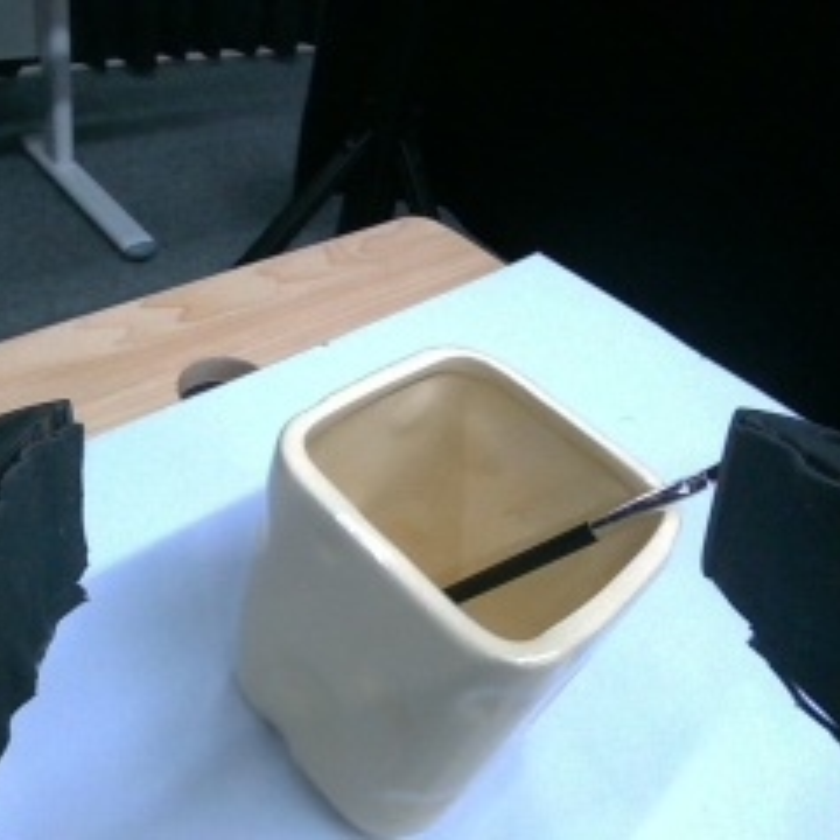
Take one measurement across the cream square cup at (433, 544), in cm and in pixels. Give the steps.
Physical size ≈ 12.2 cm
Edges: (281, 729), (551, 403)
Size in the image = √((551 - 281)² + (729 - 403)²) = 423 px
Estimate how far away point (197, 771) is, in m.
0.228
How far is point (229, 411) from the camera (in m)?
0.343
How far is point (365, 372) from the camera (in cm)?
38.4
